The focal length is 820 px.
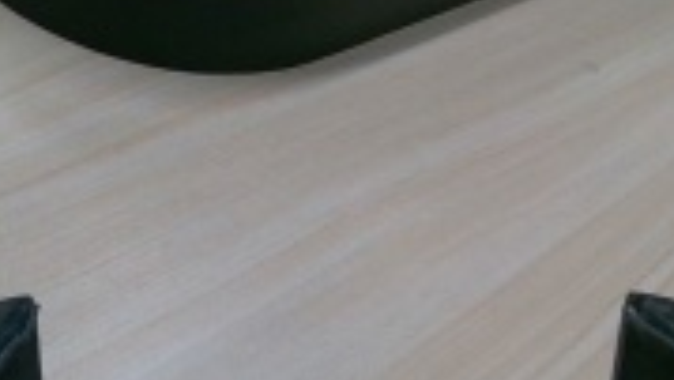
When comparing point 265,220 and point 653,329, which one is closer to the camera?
point 653,329

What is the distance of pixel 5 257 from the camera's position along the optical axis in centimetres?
16.9

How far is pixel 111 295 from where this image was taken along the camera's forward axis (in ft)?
0.565

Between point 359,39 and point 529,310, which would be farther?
point 359,39

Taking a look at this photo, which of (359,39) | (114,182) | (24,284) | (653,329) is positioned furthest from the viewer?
(359,39)

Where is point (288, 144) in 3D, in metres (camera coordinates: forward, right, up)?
(0.221, -0.014, 0.012)

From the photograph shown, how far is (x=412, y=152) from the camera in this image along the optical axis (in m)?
0.235

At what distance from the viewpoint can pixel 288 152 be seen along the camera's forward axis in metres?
0.219

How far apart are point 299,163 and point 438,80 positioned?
0.213ft

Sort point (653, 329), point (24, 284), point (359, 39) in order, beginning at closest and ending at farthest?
1. point (653, 329)
2. point (24, 284)
3. point (359, 39)

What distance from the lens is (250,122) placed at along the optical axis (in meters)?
0.221

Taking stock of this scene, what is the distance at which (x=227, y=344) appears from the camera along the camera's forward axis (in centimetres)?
17.4

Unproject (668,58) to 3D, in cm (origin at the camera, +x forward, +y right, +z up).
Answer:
(31.5, 11.7, 4.6)

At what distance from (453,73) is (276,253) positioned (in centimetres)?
10.1

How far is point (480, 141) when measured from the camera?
0.816 ft

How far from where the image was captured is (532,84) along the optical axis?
0.908 feet

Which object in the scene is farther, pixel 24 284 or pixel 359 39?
pixel 359 39

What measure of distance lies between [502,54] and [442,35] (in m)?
0.021

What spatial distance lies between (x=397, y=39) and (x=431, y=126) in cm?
3.7

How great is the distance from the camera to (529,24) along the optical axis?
0.981 feet

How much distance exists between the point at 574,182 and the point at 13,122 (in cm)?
15.9

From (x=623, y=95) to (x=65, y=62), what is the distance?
0.182m

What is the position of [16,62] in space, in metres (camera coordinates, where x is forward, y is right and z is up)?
(0.207, -0.082, 0.033)
